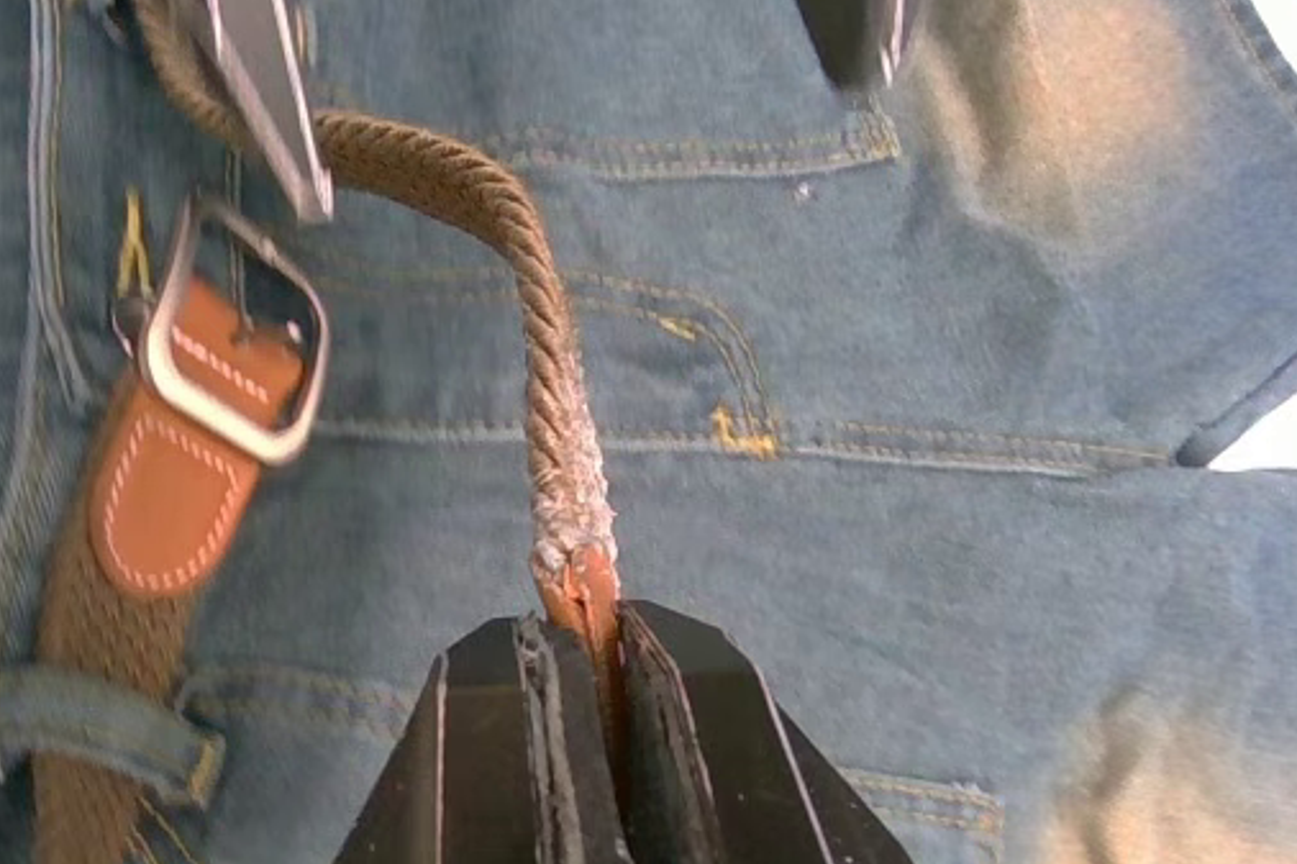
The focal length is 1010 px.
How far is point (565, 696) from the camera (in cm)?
7.8
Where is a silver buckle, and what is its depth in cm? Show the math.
Location: (260, 442)
Opposite edges: (154, 302), (327, 357)
Span in pixels = √((327 − 154)² + (357 − 302)²) = 182 px
Real span ≈ 3.6 cm
Depth = focal length × real span ÷ span in pixels = 1010 × 3.6 ÷ 182 = 20.0 cm
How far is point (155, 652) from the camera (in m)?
0.181
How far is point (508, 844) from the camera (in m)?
0.064
